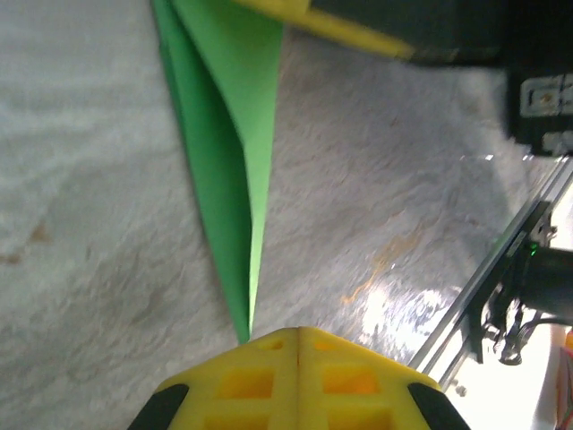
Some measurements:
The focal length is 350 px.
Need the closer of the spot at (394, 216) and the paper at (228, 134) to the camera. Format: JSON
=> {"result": "paper at (228, 134)"}
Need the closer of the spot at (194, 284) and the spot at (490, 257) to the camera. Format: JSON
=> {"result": "spot at (194, 284)"}
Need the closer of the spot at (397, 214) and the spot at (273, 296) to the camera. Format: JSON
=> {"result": "spot at (273, 296)"}
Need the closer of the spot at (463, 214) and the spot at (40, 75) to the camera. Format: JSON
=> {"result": "spot at (40, 75)"}
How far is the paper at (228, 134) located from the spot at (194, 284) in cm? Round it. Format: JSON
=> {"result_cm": 5}
